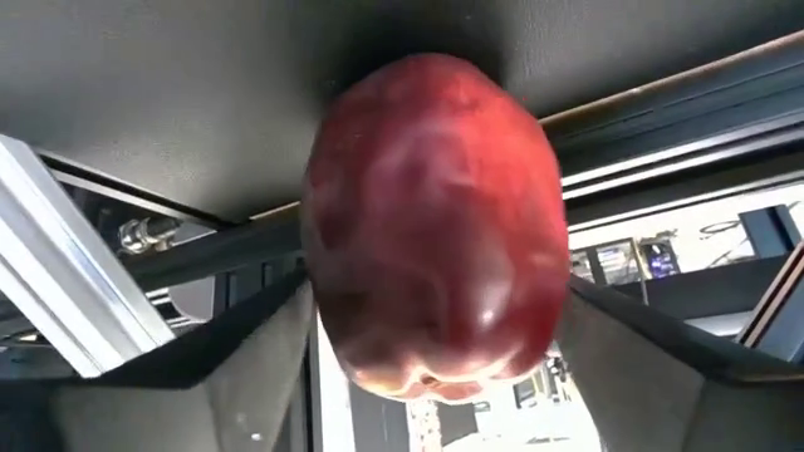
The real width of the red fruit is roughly 60 mm.
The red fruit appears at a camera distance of 80 mm.
